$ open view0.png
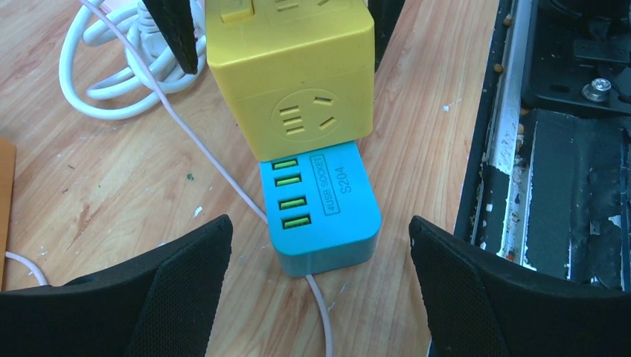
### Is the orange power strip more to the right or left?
Left.

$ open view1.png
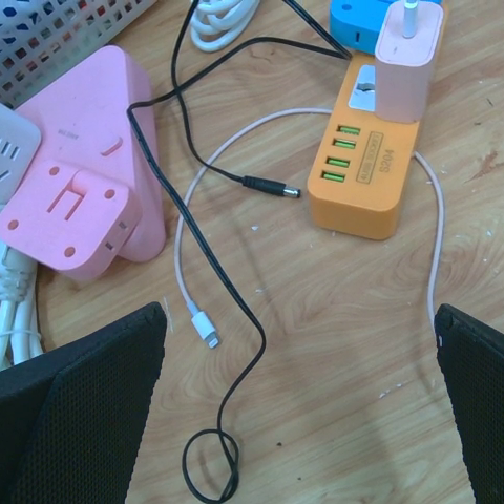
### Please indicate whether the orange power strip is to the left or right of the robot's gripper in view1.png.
Right.

